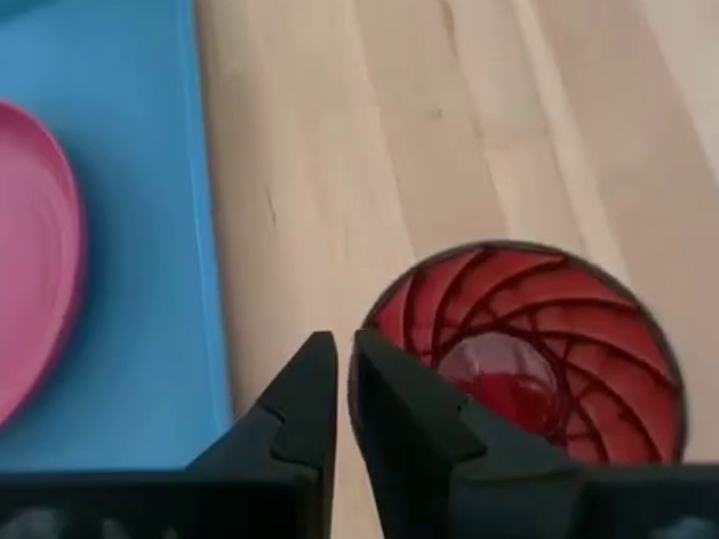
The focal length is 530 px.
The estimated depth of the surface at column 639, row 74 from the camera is 0.276 m.
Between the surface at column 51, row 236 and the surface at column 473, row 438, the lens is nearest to the surface at column 473, row 438.
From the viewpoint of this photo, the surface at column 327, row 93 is 0.312 m away.
